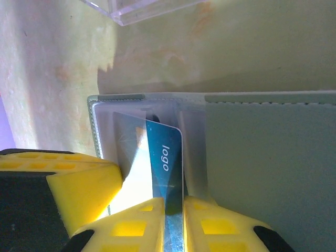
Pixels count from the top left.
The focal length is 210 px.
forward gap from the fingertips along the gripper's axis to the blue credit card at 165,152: 0.7 cm
